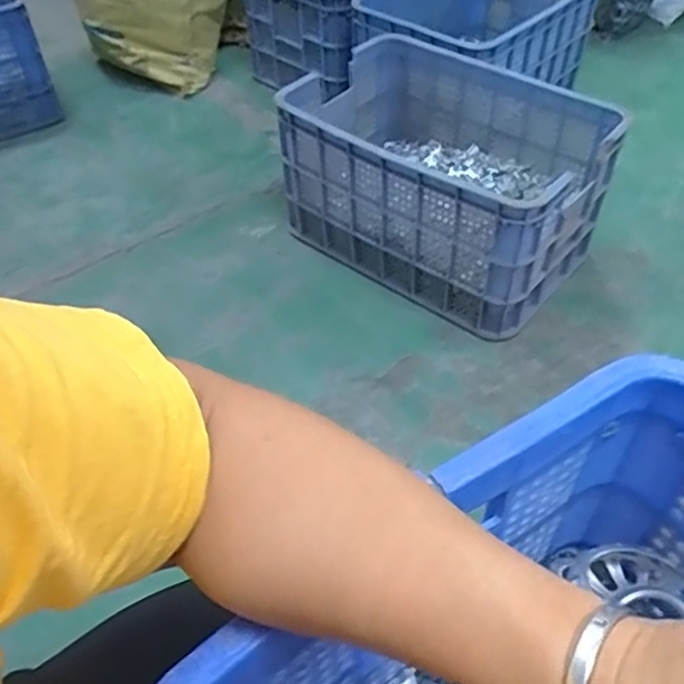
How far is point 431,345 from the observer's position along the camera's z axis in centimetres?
118.7

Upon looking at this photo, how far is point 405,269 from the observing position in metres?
1.242

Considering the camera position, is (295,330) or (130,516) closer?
(130,516)

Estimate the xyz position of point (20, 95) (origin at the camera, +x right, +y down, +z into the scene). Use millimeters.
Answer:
(-991, -759, 2114)

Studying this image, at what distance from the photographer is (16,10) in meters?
2.046

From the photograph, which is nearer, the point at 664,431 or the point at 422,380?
the point at 664,431

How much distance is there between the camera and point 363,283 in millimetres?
1309

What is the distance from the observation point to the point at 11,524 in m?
0.187

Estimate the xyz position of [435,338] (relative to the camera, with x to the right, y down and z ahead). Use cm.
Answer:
(16.4, -0.7, 120.4)

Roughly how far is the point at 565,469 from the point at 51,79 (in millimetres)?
2165

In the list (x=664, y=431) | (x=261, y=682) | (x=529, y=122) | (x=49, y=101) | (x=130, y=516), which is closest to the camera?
(x=130, y=516)

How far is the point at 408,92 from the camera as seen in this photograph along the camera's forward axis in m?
1.415

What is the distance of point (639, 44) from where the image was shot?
190.0 centimetres

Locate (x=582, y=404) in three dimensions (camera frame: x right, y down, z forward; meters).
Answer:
(0.130, 0.034, 0.369)

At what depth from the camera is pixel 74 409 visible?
0.213m

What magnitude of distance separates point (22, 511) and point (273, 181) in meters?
1.435

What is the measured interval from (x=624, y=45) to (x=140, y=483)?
206.0 centimetres

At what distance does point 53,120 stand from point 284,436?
221.9cm

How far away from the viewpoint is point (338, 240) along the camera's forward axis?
131.1 centimetres

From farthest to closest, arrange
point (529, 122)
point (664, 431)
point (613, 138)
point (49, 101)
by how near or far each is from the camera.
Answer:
1. point (49, 101)
2. point (529, 122)
3. point (613, 138)
4. point (664, 431)

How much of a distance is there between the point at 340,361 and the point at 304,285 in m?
0.208

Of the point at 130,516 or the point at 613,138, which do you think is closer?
the point at 130,516

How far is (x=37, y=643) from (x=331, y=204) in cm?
91.2
